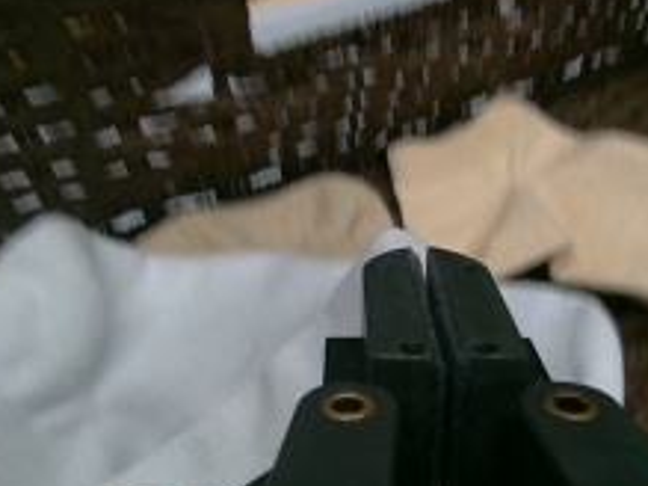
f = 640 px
Prompt: Can you see whether point (x=241, y=398) or point (x=495, y=357) is farther from the camera? Format: JSON
Response: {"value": "point (x=241, y=398)"}

Prompt: What's the z-distance of the white cloth at (x=93, y=357) from the camera? Use centimetres. Format: JSON
Response: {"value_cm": 16.3}

Prompt: Tell me the distance from the viewpoint to point (x=57, y=404). Use centimetres. Format: JSON
Response: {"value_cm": 15.6}

Prompt: For point (x=593, y=4) and point (x=66, y=389), how much farther from the camera is the first? Use centimetres. Format: JSON
Response: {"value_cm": 9.5}

Prompt: From where this photo was taken, how far away is point (x=545, y=176)? Use centimetres. Format: JSON
Response: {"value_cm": 23.7}

